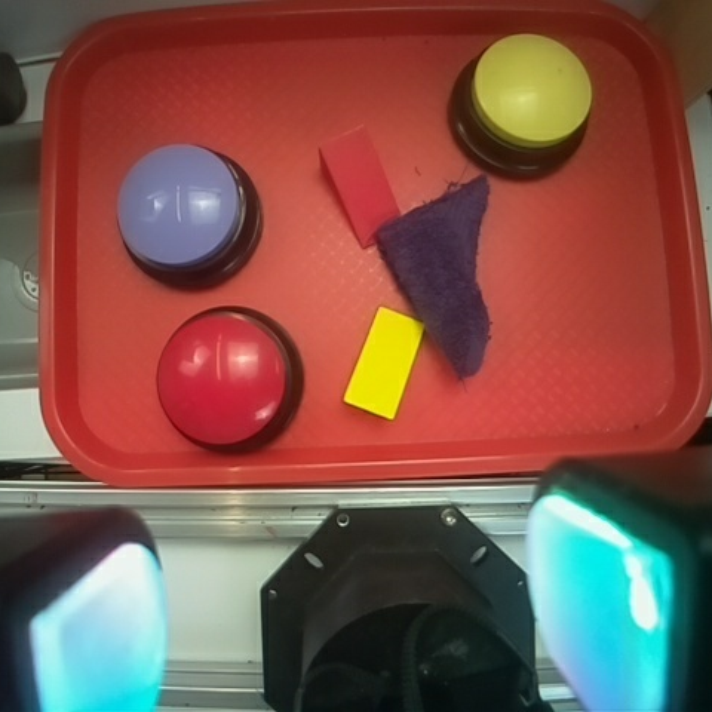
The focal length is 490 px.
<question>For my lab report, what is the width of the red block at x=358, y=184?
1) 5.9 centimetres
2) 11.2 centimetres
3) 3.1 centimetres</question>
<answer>3</answer>
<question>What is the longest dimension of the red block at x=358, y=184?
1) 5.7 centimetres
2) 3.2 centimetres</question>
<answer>1</answer>
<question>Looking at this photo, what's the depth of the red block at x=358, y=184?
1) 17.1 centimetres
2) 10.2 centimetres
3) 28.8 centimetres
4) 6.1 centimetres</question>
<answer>3</answer>
